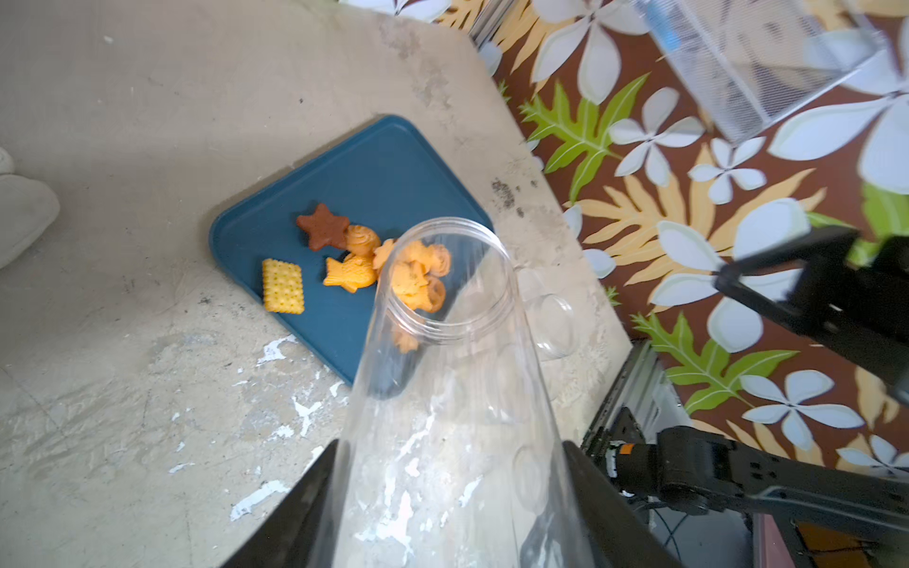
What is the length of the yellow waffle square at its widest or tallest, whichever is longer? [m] 0.045 metres.
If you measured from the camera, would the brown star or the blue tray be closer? The brown star.
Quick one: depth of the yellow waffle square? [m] 0.281 metres.
